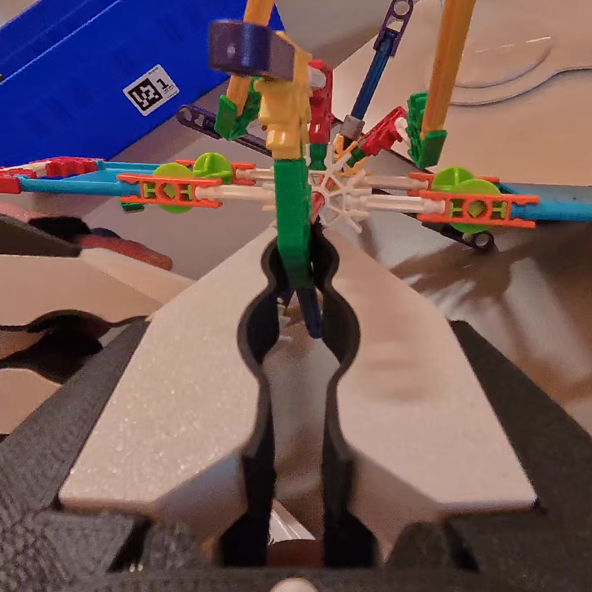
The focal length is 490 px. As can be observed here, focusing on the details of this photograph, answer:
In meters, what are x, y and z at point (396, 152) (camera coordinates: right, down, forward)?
(0.060, -0.085, 0.280)

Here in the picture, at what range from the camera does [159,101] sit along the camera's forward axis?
43.2cm

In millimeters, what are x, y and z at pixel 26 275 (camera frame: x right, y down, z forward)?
(-91, -8, 167)

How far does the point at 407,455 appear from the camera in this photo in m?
0.07

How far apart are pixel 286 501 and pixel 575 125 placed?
223mm

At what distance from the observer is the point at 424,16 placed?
35.0 centimetres

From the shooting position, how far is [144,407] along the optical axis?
3.05 inches

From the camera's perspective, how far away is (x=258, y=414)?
76 mm

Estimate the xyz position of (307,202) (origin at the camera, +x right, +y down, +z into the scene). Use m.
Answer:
(0.003, -0.023, 0.116)

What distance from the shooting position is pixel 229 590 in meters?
0.05

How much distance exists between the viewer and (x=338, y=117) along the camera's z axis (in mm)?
325

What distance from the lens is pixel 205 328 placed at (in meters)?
0.09

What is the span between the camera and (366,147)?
0.633 feet
